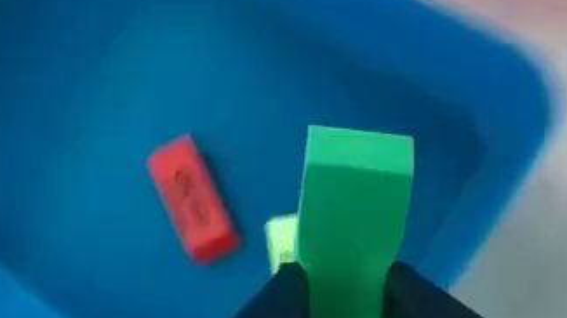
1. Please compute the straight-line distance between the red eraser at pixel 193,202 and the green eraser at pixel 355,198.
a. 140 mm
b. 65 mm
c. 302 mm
a
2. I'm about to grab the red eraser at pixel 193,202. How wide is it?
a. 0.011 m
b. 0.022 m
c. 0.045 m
b
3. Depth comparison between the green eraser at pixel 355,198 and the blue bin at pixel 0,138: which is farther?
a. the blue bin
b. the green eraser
a
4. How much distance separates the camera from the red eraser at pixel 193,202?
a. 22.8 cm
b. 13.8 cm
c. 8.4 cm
a
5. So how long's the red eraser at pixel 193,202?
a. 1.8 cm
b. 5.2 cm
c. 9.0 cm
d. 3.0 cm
b
